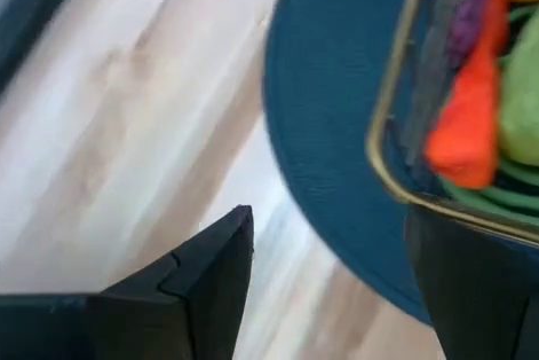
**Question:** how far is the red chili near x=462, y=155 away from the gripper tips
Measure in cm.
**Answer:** 10.4

